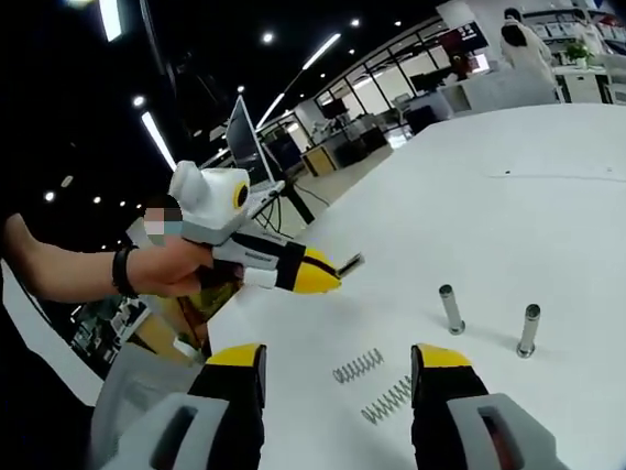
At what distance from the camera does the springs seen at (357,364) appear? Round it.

approximately 21 cm

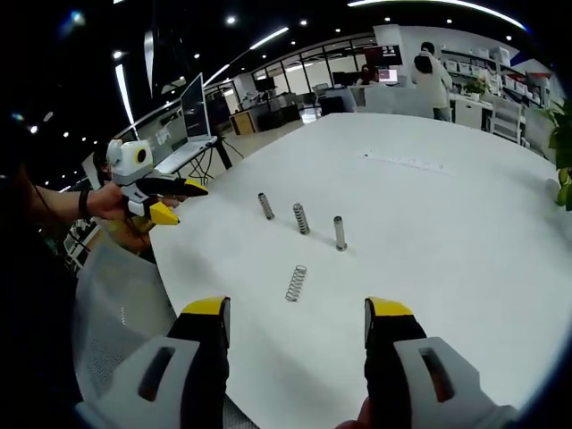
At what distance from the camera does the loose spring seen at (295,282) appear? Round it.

approximately 26 cm

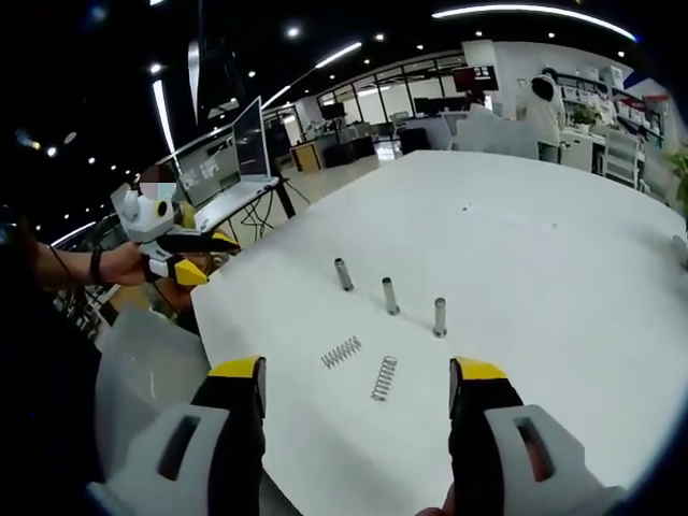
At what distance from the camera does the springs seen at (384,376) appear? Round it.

approximately 23 cm

